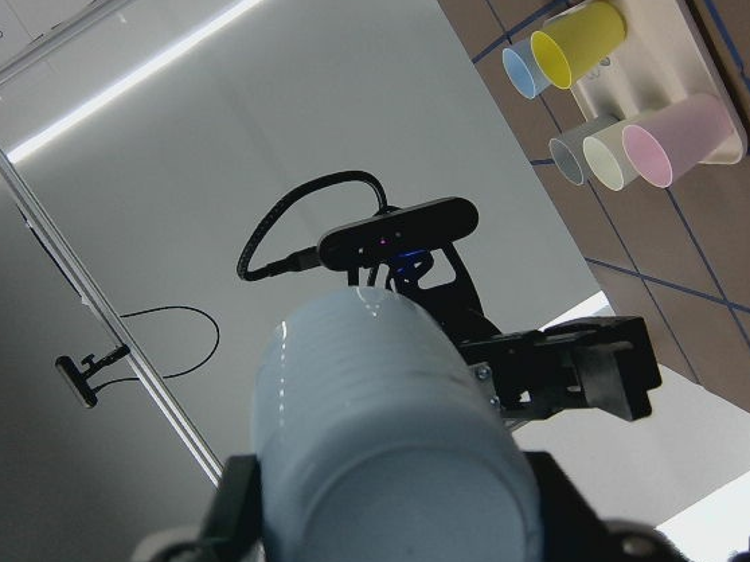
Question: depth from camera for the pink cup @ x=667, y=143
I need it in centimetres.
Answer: 62.4 cm

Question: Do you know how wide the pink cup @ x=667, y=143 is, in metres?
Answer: 0.066 m

